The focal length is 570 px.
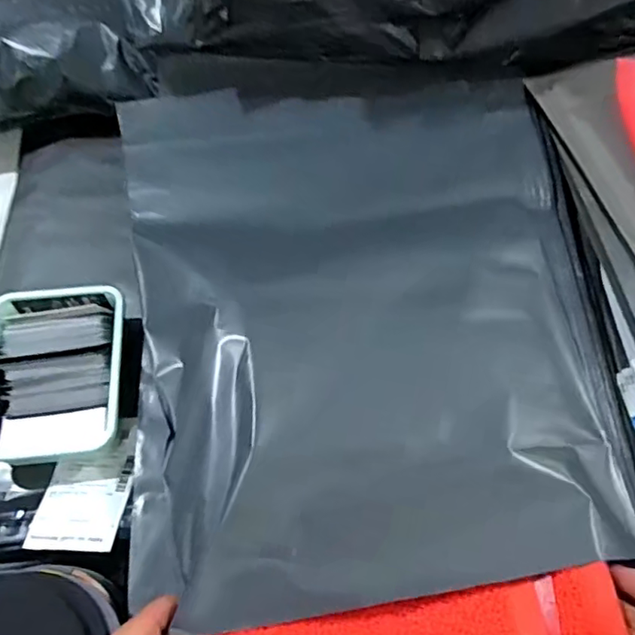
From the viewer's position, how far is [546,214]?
23.89 inches

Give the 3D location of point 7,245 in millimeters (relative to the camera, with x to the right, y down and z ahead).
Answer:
(-339, -74, 673)

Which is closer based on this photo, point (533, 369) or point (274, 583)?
point (274, 583)

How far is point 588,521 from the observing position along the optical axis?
408mm

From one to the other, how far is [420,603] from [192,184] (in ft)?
1.567

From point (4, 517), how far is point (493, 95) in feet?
2.230

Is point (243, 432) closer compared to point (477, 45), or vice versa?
point (243, 432)

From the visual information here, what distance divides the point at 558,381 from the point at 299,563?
27.0 centimetres

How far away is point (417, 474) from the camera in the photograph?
0.435 meters

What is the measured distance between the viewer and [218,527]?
405mm

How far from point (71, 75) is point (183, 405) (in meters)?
0.438

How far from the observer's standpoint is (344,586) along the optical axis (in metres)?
0.402

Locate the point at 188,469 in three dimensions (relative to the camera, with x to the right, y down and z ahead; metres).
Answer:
(-0.100, 0.120, 0.443)

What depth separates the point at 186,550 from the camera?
1.366 ft

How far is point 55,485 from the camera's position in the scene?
0.518m

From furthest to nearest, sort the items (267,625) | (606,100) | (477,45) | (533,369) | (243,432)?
(477,45)
(606,100)
(533,369)
(243,432)
(267,625)

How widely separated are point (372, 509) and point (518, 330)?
0.207 meters

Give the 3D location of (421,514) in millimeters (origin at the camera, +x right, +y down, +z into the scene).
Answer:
(81, 155, 426)

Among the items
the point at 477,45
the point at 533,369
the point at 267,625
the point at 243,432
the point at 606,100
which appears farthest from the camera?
the point at 477,45

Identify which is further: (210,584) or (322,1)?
(322,1)

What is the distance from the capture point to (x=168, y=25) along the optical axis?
26.30 inches

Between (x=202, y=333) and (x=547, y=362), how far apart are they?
29.8 cm

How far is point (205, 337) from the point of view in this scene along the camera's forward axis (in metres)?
0.480
